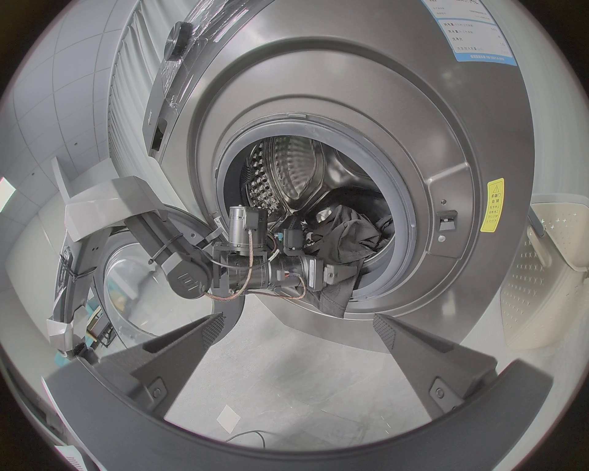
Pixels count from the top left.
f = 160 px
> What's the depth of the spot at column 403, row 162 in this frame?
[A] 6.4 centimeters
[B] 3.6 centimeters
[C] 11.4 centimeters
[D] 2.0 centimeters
C
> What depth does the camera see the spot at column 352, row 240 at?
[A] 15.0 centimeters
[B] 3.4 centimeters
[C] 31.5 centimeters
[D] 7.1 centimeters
C
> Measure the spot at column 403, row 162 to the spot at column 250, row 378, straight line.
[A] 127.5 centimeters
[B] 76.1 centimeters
B
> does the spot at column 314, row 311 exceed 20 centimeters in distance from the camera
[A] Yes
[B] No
A
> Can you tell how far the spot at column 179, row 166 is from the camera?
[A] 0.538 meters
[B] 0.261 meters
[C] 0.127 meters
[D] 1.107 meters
B
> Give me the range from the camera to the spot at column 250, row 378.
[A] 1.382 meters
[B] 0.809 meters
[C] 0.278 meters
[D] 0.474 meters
D
